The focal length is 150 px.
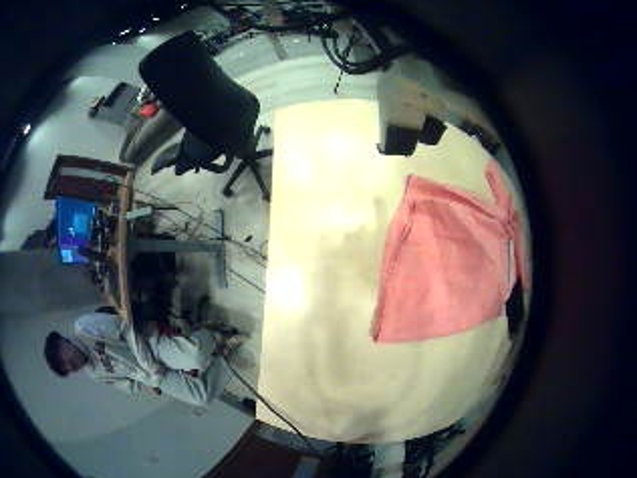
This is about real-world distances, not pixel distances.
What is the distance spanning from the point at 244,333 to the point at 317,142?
135.0 centimetres

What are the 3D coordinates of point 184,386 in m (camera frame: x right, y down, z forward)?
(-0.666, 0.826, 0.342)

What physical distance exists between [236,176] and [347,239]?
1.134 meters

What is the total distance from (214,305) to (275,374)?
1234 mm

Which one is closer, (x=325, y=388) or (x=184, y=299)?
(x=325, y=388)

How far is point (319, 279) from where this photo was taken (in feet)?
0.764

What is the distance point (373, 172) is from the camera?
243 millimetres

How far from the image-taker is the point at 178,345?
0.411m

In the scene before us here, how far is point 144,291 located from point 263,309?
143.3cm

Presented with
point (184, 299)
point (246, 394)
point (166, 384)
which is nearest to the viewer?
point (166, 384)

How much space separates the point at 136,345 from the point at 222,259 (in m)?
0.907

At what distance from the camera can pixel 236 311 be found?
1026mm

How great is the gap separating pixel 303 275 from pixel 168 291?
1.979m

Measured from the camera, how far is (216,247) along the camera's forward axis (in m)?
0.975

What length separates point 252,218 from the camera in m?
1.101

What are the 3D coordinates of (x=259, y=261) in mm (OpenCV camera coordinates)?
(-443, 164, 1076)

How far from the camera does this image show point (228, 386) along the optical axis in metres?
0.903

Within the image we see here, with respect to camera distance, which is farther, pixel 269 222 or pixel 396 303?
pixel 269 222

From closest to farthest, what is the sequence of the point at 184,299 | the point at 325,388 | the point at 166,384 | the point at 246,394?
the point at 325,388 < the point at 166,384 < the point at 246,394 < the point at 184,299

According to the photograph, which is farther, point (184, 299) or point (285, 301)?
point (184, 299)

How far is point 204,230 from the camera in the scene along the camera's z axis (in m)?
1.127

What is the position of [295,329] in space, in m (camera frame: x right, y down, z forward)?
(-0.031, 0.152, 0.226)

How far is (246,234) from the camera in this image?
109.2cm
